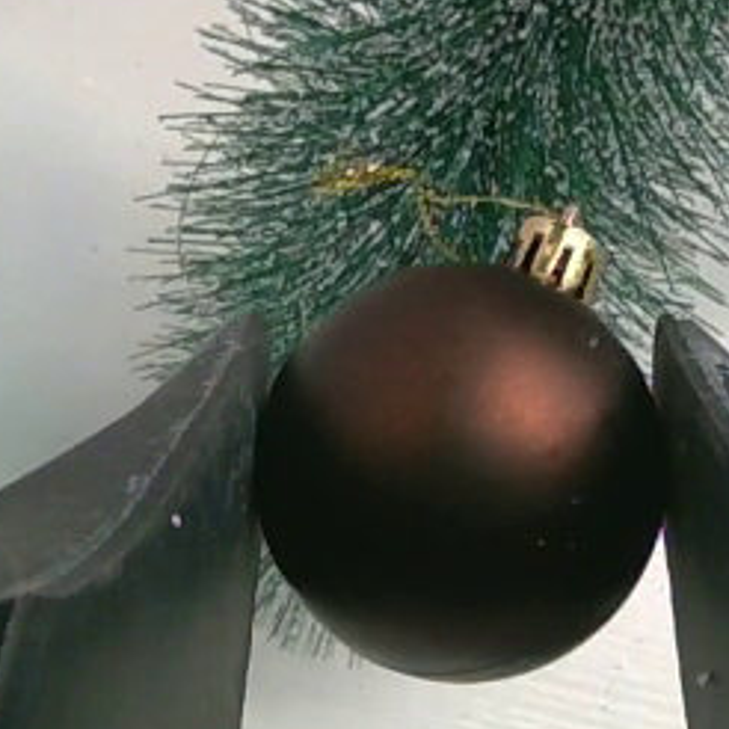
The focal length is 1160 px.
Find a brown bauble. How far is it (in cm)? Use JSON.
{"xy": [457, 478], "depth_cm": 11.9}
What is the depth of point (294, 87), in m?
0.21
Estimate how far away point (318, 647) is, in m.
0.41
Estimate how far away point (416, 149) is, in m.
0.20
